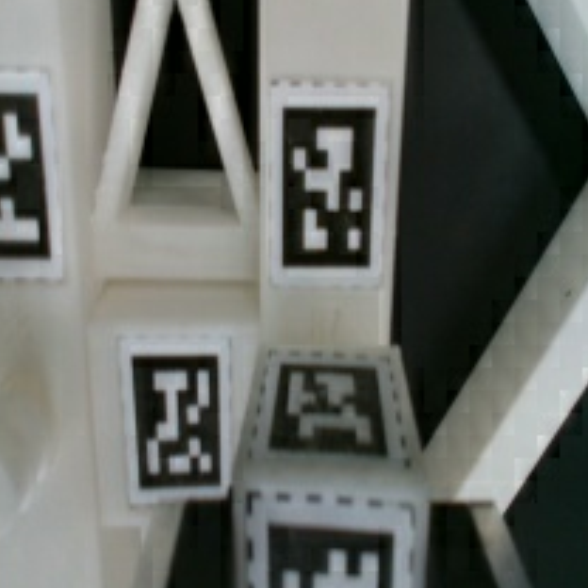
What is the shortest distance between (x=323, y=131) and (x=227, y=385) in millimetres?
40

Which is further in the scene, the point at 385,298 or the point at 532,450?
the point at 532,450

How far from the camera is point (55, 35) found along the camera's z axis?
90 mm

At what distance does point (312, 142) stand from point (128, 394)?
54 millimetres

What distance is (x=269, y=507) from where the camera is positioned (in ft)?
0.210

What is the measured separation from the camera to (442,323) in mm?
210

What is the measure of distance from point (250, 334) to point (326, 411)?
34 mm

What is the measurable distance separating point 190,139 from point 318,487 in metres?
0.140

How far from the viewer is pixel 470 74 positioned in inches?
7.49

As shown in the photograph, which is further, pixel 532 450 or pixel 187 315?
pixel 532 450

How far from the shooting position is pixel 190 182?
0.428 feet

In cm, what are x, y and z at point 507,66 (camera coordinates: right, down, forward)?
(9.0, -5.4, 19.0)

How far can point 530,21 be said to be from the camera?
187mm

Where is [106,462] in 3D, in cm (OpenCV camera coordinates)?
(-4.5, 2.3, 10.8)

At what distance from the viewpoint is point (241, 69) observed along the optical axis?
0.597ft

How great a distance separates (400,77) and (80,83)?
0.069 m

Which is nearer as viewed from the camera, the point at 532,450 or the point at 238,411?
the point at 238,411

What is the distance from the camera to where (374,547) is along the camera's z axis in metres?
0.065

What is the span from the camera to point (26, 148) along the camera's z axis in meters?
0.093

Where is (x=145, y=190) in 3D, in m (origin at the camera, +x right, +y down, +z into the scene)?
(-0.041, -0.016, 0.122)

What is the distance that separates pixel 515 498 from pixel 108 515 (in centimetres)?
20.4
